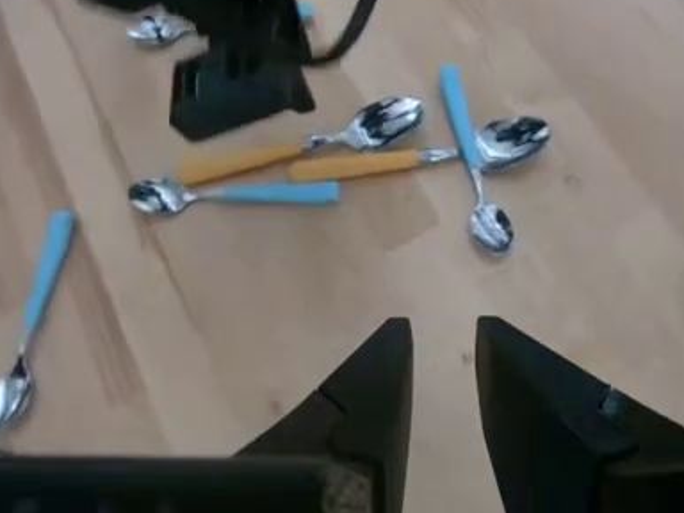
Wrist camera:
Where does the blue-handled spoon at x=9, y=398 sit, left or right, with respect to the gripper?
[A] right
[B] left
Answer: B
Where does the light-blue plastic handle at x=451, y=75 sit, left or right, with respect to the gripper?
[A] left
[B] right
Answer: B
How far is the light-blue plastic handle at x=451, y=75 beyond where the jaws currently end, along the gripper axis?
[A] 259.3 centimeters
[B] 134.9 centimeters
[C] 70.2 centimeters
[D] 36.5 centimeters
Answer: D
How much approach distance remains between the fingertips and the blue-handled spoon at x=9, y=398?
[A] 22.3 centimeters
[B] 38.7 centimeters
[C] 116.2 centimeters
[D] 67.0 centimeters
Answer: A
